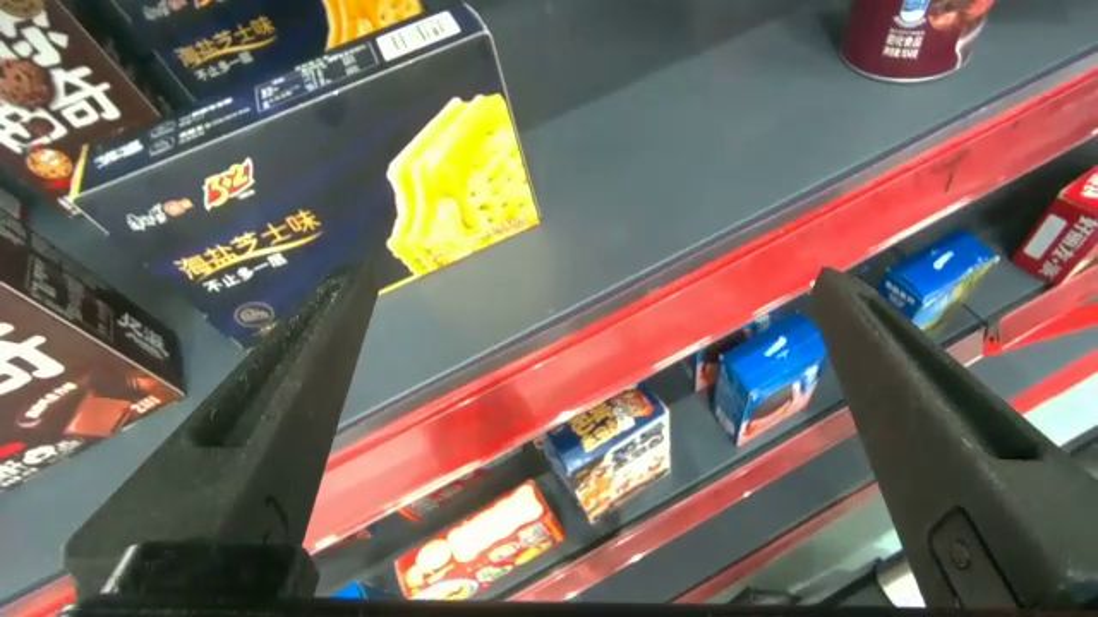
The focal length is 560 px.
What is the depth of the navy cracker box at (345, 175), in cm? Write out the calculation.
Physical size ≈ 15.9 cm
Edges: (140, 258), (508, 110)
Size in pixels = √((508 − 140)² + (258 − 110)²) = 397 px
Distance from the camera = focal length × physical size / size in pixels = 560 × 15.9 / 397 = 22.4 cm
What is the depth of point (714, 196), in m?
0.287
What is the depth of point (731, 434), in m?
0.627
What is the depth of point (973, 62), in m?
0.315
